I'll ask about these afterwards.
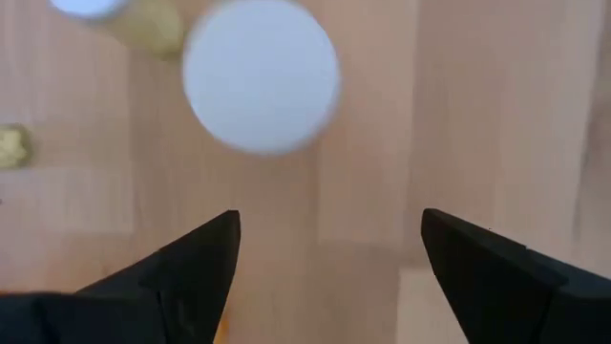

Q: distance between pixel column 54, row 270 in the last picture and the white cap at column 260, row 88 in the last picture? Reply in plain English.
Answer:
roughly 16.3 cm
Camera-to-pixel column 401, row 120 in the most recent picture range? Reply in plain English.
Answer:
The camera is 15.8 cm from pixel column 401, row 120 in the most recent picture.
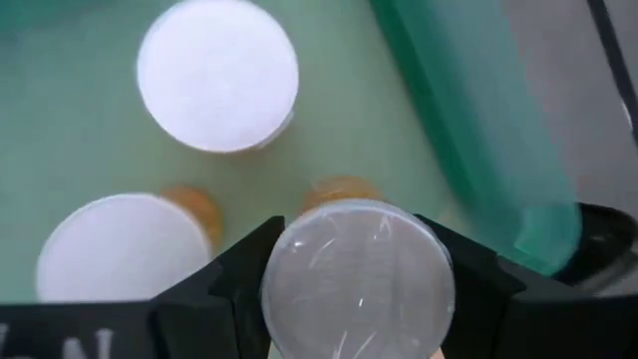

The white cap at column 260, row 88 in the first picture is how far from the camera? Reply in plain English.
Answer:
Maybe 8.9 cm.
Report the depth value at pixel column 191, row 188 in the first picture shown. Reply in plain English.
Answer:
Looks like 16.0 cm.
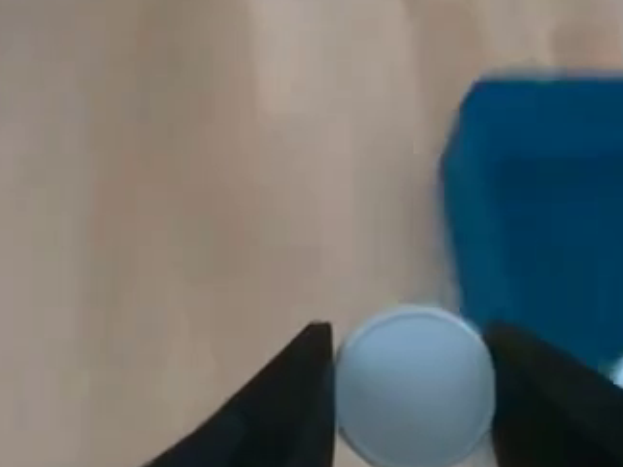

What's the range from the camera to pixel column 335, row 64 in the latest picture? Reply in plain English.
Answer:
The depth is 36.6 cm.
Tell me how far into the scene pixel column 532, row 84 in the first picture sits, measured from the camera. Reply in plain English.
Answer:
Roughly 15.7 cm.
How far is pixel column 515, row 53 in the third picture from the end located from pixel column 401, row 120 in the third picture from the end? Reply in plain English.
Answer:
Around 6.7 cm, point to point.
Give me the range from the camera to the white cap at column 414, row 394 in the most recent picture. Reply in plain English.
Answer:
The camera is 9.7 cm from the white cap at column 414, row 394 in the most recent picture.
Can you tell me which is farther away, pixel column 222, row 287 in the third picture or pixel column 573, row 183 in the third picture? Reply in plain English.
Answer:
Pixel column 573, row 183 in the third picture is farther.
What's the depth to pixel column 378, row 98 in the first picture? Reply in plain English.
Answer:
Close to 15.6 cm.
